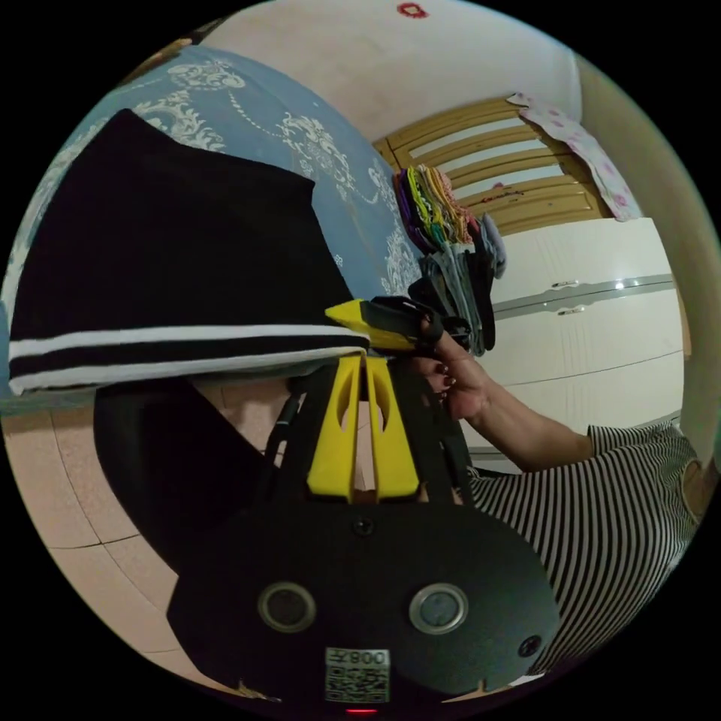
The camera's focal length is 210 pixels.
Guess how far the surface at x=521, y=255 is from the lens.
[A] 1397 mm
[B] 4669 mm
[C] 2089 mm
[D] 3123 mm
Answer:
[A]
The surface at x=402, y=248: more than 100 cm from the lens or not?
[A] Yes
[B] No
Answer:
[B]
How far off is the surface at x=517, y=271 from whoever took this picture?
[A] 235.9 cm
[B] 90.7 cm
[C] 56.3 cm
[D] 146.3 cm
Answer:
[D]
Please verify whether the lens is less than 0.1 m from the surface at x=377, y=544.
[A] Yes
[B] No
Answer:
[A]
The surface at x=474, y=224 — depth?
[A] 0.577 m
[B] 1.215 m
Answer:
[B]
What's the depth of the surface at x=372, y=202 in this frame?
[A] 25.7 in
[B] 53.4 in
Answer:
[A]
